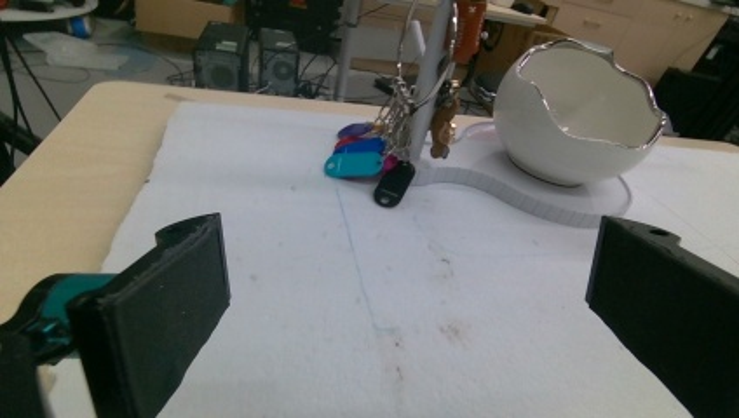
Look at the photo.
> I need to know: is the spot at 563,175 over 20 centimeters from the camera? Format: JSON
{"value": true}
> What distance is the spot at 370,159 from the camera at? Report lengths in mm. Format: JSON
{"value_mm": 298}
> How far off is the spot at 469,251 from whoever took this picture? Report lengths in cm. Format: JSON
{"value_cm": 26.2}
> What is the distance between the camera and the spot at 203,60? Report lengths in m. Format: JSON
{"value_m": 1.330}
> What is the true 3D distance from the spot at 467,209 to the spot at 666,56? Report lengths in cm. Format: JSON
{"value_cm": 347.2}
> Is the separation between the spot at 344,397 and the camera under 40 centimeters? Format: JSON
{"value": true}
